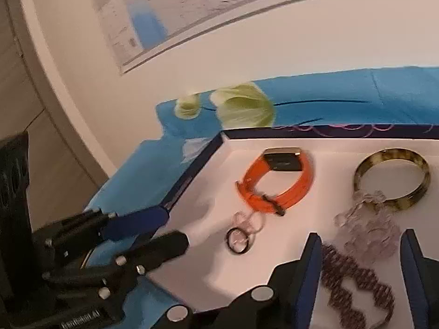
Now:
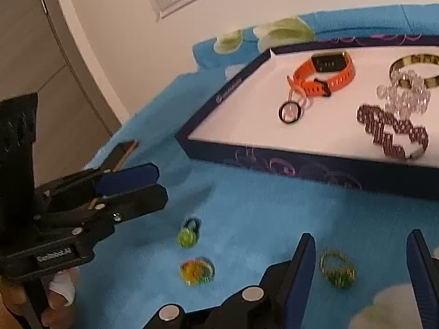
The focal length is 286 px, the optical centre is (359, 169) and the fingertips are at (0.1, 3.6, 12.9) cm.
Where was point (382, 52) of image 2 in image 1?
[347, 145]
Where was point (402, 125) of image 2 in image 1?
[364, 276]
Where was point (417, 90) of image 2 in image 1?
[385, 222]
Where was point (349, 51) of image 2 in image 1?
[307, 146]
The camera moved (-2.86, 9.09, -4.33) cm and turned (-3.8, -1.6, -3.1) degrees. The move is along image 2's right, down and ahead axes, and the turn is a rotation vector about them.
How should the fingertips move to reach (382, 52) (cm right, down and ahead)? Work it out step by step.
Same point in image 1: (347, 145)
Lens distortion: too large to triangulate
Estimated depth ≈ 29.8 cm
Right of the camera ≈ 2.6 cm
Down from the camera ≈ -13.0 cm
From the fingertips = (right, down, depth) - fingertips = (2.6, -13.0, 29.8) - (0.1, 3.6, 12.9) = (2.5, -16.6, 16.9) cm
Is that point where the fingertips would close? no
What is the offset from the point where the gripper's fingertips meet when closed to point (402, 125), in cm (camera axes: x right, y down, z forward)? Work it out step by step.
Same point in image 1: (364, 276)
Lens distortion: small
Corrected for the turn = (364, 276) rotated by (3.8, 1.6, 3.1) degrees = (367, 255)
Shift in y = 255 - 125 = 130 px
Pixels from centre = 255 - 169 = 86 px
Depth = (focal length * move down - pixels from centre * move ahead) / shift = (286 * 9.09 - 86 * (-4.33)) / 130 = (2599.74 - (-372.38)) / 130 = 2972.12 / 130 = 22.9 cm
Right of the camera = (x - centre x) * depth / focal length = (402 - 359) * 22.9 / 286 = 3.4 cm
Down from the camera = (y - centre y) * depth / focal length = (125 - 169) * 22.9 / 286 = -3.5 cm
From the fingertips = (right, down, depth) - fingertips = (3.4, -3.5, 22.9) - (0.1, 3.6, 12.9) = (3.3, -7.1, 10.0) cm
Is that point where the fingertips would close? no
